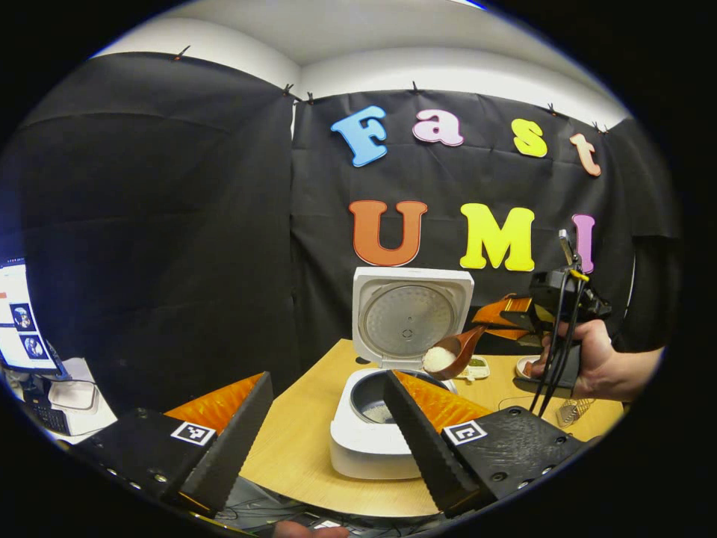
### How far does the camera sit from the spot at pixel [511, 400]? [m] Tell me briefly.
From the lens, the spot at pixel [511, 400] is about 0.435 m away.

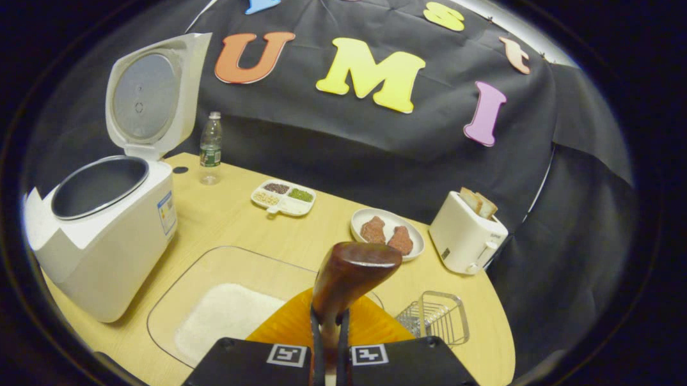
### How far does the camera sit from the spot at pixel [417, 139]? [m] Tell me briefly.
From the lens, the spot at pixel [417, 139] is about 0.707 m away.

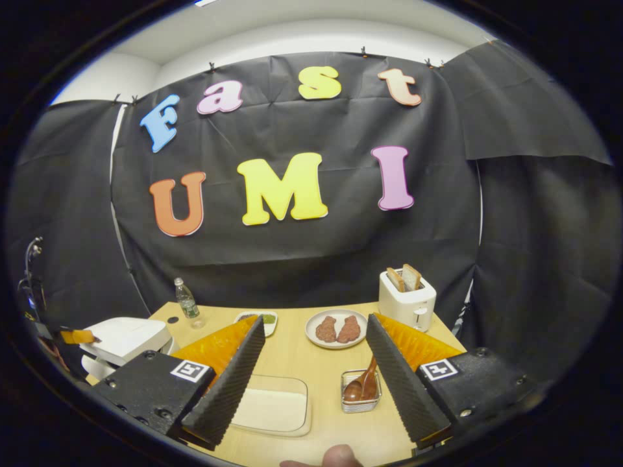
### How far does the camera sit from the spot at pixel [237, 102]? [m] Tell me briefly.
From the lens, the spot at pixel [237, 102] is about 0.761 m away.

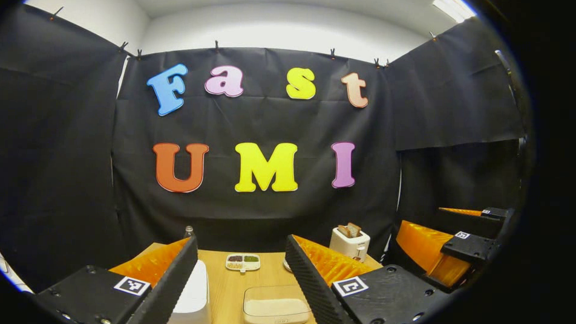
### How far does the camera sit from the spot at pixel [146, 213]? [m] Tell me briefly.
From the lens, the spot at pixel [146, 213] is about 0.784 m away.

